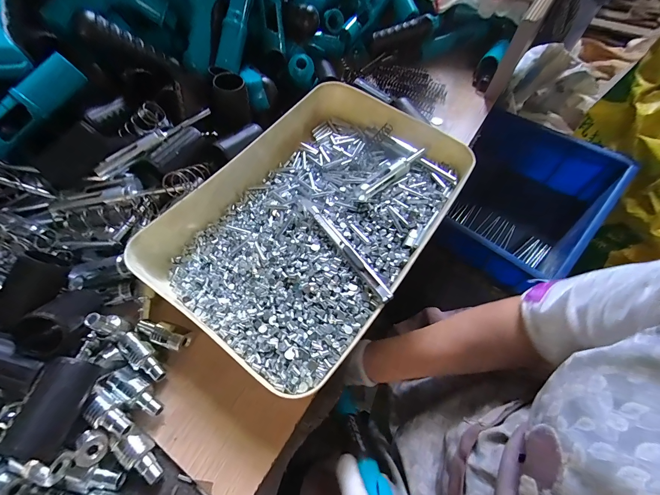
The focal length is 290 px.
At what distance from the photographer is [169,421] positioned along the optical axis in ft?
0.82

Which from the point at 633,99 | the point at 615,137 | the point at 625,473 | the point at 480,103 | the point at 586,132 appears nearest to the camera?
the point at 625,473

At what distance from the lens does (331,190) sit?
1.110ft

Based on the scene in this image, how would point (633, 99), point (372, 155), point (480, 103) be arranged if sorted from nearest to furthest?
point (372, 155) < point (480, 103) < point (633, 99)

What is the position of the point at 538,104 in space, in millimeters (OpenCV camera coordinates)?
(578, -396, 810)

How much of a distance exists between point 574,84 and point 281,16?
30.47 inches

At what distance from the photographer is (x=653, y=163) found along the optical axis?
50.9 cm

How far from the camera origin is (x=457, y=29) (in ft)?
1.56

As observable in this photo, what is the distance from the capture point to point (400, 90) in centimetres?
45.5

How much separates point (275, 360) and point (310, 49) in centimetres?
44.6

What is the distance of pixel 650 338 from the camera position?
0.19 m

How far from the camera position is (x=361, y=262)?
0.26 meters

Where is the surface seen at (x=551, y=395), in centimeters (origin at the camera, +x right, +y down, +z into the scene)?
(17.0, 11.4, 22.4)

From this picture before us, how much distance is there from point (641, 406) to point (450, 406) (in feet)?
0.82

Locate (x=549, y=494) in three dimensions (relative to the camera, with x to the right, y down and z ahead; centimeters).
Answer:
(14.1, 15.9, 18.7)

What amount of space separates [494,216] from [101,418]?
2.441ft

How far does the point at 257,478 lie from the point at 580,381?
0.25 meters

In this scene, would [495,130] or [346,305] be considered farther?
[495,130]

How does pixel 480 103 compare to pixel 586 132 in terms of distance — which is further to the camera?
pixel 586 132

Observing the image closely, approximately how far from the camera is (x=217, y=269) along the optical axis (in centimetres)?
30.0

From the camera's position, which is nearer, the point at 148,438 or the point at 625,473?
the point at 625,473

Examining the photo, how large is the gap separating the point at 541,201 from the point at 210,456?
73.2 centimetres

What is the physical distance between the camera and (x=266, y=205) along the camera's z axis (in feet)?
1.11
